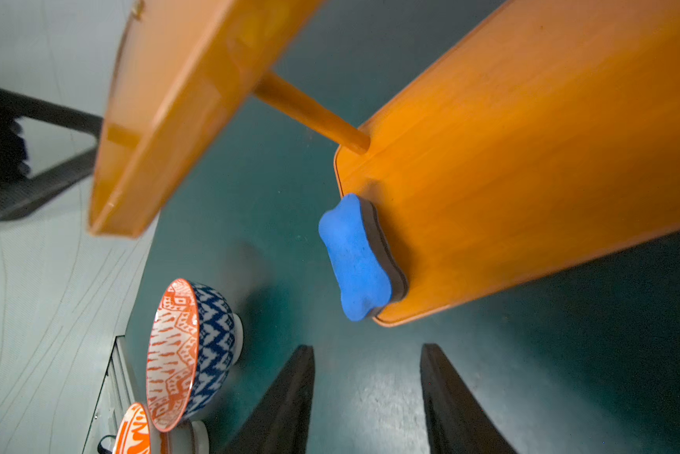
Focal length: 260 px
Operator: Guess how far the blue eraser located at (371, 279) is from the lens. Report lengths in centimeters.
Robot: 15.4 centimeters
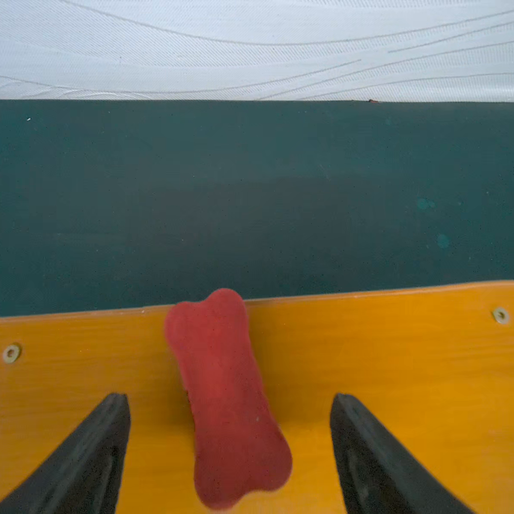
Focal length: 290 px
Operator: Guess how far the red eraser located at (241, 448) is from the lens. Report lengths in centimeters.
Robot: 10.6 centimeters
